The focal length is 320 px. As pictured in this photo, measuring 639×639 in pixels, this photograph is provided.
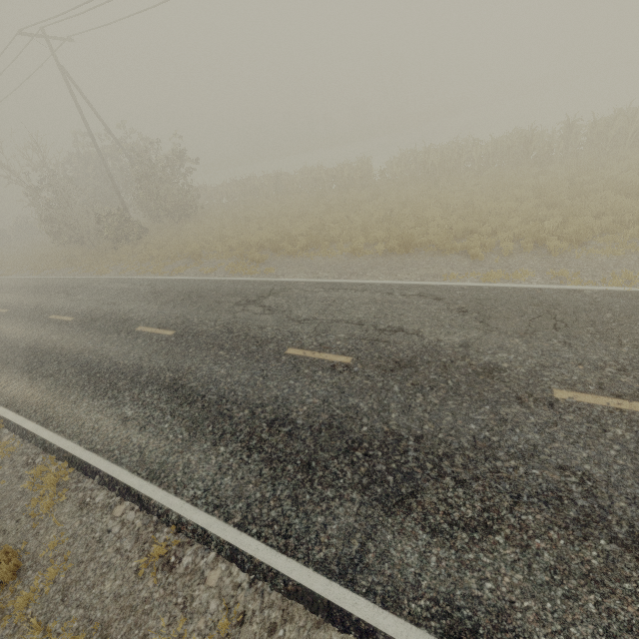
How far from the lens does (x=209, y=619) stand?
384cm

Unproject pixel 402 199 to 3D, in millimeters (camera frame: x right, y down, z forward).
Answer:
(4261, -6149, 16328)

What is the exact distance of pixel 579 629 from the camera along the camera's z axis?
9.82 feet

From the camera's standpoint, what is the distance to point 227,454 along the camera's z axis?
551cm

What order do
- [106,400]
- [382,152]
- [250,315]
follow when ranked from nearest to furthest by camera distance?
[106,400]
[250,315]
[382,152]

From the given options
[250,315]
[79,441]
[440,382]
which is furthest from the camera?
[250,315]

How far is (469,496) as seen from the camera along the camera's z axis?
4102 millimetres

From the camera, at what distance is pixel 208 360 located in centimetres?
789

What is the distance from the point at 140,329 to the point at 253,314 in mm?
3846

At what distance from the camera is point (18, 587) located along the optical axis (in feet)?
15.3

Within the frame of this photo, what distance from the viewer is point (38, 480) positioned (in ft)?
20.5

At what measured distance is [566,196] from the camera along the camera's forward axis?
11.6 m

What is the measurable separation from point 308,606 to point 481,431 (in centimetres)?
322

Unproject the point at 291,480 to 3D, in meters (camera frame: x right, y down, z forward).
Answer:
(-0.43, 2.45, 4.86)

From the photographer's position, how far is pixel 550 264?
28.3 feet

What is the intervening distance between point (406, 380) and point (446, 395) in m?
0.74

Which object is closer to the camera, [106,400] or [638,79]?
[106,400]

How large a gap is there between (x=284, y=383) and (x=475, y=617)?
4416 mm

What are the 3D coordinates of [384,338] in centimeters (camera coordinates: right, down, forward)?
(145, 43, 708)

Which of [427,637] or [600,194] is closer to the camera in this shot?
[427,637]

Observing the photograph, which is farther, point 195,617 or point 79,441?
point 79,441

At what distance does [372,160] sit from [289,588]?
1353 inches
